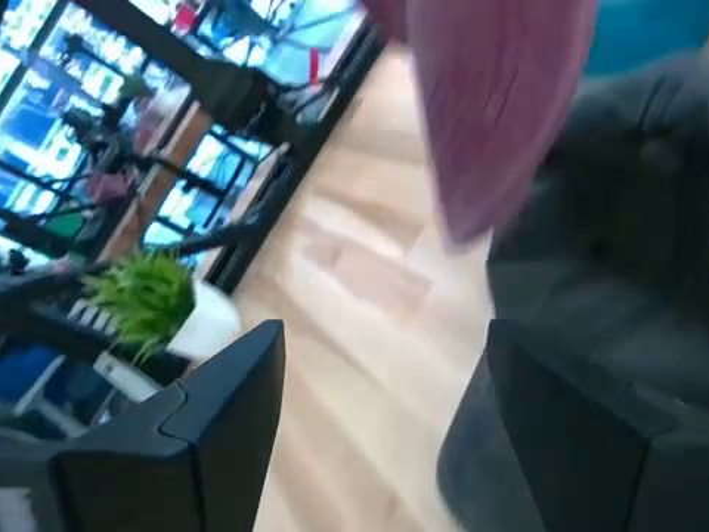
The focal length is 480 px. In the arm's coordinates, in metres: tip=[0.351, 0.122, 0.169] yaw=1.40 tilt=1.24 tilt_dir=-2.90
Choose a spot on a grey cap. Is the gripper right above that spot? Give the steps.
Grey cap: at (662, 281)
Going straight down, the gripper lands at: (703, 489)
Gap right in the picture ~ 0.030 m (measured parallel to the ground, though from here the point appears left of the landing spot)
Gap up in the picture ~ 0.069 m
Picture right, in the arm's axes = (cos(yaw), sin(yaw)) = (cos(1.40), sin(1.40)) = (0.170, 0.985)
Picture up, in the arm's axes = (-sin(yaw), cos(yaw)) = (-0.985, 0.170)
Move = gap right * picture right + gap up * picture up = 0.030 * (0.170, 0.985) + 0.069 * (-0.985, 0.170) = (-0.063, 0.041) m
Target = tip + move = (0.351, 0.122) + (-0.063, 0.041) = (0.288, 0.163) m
Distance to move = sqrt((-0.063)**2 + 0.041**2) = 0.075 m
Lined up (within 0.02 m)? 0.075 >= 0.02, so no
